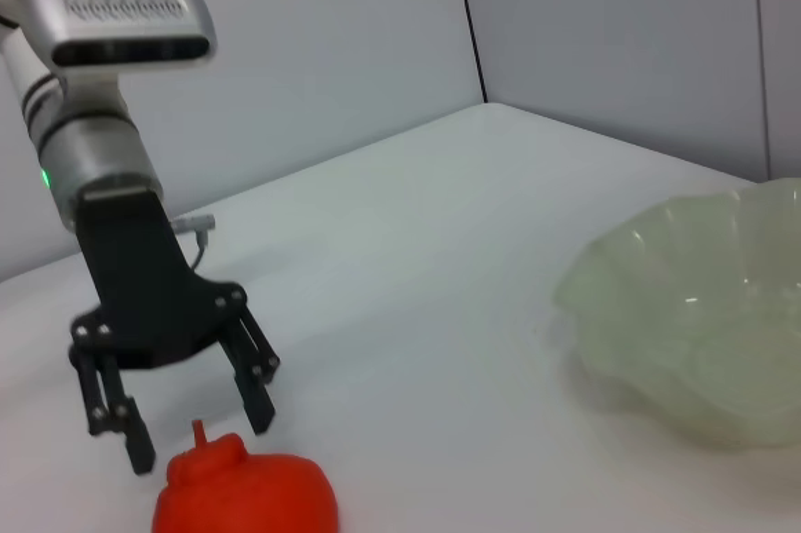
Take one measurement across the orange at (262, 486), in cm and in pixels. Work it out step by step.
Real span: about 7.9 cm
Opposite edges: (164, 486), (331, 486)
Span in pixels = 331 - 164 = 167 px
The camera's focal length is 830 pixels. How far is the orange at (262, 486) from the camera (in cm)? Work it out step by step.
Depth = focal length * real span / span in pixels = 830 * 7.9 / 167 = 39.3 cm
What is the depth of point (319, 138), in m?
0.94
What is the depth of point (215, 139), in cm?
90.0
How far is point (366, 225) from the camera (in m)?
0.76
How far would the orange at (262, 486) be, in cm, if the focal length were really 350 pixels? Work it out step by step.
Depth = focal length * real span / span in pixels = 350 * 7.9 / 167 = 16.6 cm
